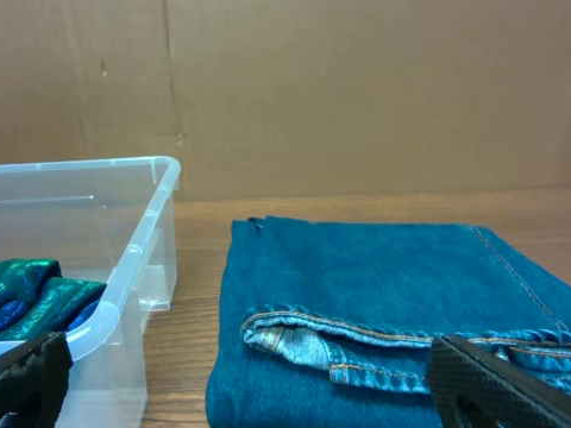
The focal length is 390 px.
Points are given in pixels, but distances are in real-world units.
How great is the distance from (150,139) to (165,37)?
0.152 metres

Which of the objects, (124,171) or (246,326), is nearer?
(246,326)

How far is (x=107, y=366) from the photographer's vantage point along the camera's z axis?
0.661 feet

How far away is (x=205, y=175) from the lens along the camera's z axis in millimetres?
621

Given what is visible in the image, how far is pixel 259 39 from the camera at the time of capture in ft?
1.802

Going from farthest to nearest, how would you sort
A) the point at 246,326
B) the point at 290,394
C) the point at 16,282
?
1. the point at 16,282
2. the point at 246,326
3. the point at 290,394

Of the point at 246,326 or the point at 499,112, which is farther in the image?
the point at 499,112

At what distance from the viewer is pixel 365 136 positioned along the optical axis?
619 mm

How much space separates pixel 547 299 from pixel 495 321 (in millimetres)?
71

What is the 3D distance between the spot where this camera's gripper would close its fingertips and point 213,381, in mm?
184

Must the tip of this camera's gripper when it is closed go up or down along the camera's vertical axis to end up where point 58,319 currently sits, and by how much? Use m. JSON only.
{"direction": "down", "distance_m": 0.040}

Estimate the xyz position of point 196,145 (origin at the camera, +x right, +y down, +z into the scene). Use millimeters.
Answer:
(-141, -108, 600)

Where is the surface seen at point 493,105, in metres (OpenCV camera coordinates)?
(0.315, -0.167, 0.620)

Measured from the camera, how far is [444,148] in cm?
63.9

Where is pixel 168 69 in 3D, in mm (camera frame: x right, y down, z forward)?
(-173, -213, 551)

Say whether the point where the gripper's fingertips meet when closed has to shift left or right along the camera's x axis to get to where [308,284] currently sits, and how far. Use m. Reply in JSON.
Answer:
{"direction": "right", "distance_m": 0.028}

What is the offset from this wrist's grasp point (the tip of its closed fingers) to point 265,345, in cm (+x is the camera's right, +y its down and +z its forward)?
(-0.5, 5.7, 17.4)

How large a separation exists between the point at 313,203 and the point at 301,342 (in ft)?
1.202

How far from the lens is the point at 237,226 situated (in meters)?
0.424

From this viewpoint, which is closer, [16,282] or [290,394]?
[290,394]

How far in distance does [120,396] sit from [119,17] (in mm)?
504

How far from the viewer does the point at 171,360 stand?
0.325 m

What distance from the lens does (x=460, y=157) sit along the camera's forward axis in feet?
2.124

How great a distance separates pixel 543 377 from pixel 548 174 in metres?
0.506

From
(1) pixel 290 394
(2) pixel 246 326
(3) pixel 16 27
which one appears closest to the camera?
(1) pixel 290 394

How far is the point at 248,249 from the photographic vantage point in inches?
14.80
